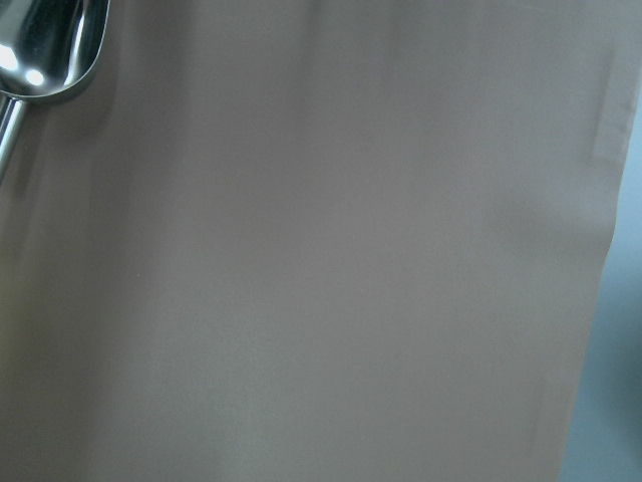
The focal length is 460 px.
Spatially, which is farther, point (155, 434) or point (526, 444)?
point (526, 444)

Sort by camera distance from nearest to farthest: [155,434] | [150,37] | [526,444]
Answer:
[150,37] < [155,434] < [526,444]

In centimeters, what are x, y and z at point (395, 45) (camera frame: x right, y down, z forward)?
(6.3, -16.7, 39.9)

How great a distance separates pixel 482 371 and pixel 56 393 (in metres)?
0.377

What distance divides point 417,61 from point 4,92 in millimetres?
323

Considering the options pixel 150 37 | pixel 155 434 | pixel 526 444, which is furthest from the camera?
pixel 526 444

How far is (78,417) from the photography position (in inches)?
15.73

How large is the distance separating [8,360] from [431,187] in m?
0.392

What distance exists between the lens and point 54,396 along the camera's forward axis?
0.396 meters

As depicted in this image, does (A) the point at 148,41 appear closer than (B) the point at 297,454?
Yes

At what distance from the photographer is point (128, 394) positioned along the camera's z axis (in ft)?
1.319

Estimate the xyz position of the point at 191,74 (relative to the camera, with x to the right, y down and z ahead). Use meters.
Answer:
(-0.109, -0.137, 0.385)

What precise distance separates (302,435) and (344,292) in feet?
0.443

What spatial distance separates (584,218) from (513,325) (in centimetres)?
11.9

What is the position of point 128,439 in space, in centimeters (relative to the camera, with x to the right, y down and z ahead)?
(-16.9, 17.5, 40.5)

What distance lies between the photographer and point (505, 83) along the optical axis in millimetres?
410

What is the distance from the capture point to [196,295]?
1.314 ft

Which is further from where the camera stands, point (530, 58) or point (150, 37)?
point (530, 58)

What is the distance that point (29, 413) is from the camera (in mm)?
395

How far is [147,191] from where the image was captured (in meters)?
0.390

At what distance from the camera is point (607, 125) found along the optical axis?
42.2cm

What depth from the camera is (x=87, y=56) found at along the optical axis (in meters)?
0.356

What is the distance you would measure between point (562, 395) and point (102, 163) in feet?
1.524
